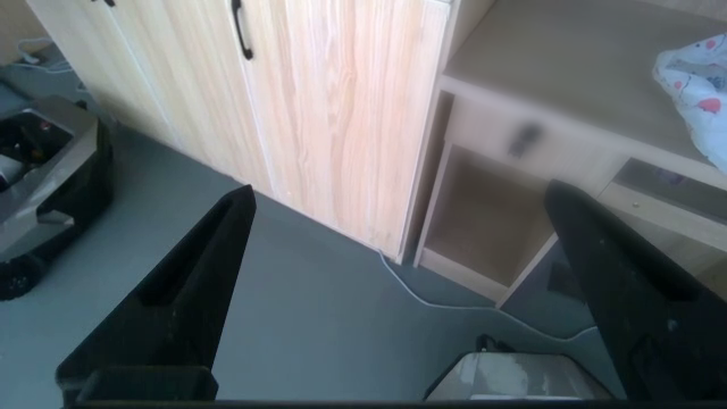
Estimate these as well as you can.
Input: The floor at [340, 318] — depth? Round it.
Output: 108 centimeters
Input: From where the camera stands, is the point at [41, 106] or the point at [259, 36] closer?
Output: the point at [259, 36]
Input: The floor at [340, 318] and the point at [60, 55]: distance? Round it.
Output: 178 centimeters
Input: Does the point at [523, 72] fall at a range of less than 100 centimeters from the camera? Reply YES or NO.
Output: YES
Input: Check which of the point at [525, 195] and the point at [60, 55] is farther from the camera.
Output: the point at [60, 55]
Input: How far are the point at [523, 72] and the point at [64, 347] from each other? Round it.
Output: 126 centimeters
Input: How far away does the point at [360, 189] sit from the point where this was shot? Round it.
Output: 95 centimeters
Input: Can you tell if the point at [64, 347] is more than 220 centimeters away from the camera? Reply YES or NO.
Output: NO
